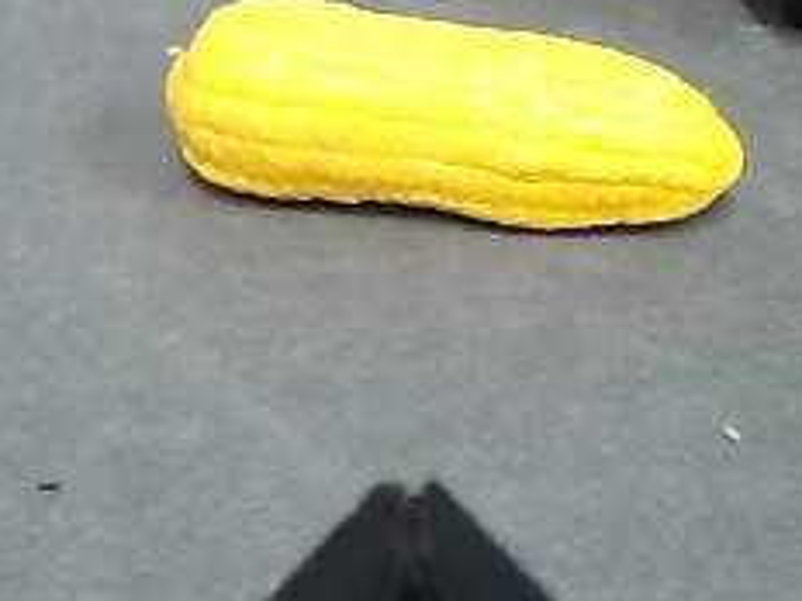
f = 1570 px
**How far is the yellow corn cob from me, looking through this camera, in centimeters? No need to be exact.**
The yellow corn cob sits about 36 centimeters away.

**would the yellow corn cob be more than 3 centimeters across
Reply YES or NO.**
YES

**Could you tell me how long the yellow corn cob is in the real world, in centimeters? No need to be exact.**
It measures roughly 13 centimeters.

